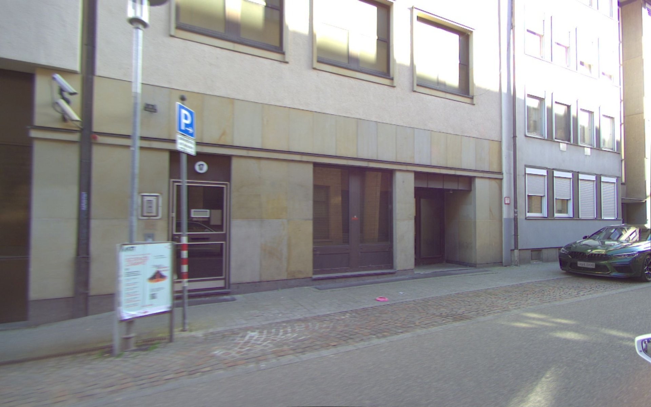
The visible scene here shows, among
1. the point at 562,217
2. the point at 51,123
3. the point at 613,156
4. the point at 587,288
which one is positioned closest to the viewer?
the point at 51,123

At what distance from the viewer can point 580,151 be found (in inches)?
511

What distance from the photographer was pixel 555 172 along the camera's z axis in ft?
40.1

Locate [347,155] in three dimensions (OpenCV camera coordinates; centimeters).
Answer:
(48, -119, 818)

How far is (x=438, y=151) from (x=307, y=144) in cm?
405

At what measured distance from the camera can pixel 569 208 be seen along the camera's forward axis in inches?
494

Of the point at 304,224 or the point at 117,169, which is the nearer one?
the point at 117,169

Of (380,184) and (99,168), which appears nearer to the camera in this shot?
(99,168)

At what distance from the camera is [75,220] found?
5763mm

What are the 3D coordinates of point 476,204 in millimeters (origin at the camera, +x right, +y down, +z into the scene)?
(4575, -52, 10253)

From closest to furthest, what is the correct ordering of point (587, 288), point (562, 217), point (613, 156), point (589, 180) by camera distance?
point (587, 288), point (562, 217), point (589, 180), point (613, 156)

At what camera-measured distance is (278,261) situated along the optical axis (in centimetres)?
733

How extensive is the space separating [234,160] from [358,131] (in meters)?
3.18

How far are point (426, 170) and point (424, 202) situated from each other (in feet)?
8.80

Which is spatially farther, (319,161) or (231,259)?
(319,161)

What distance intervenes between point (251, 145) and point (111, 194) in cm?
272

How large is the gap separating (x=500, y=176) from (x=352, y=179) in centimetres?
548

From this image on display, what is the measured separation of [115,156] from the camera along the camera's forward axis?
5.94 metres

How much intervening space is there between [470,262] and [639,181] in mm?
11490

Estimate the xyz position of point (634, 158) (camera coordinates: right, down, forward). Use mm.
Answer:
(14255, -2119, 15519)

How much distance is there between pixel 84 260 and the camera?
18.8 feet

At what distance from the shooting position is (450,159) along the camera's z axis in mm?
9731

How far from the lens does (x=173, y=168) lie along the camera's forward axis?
6.49m
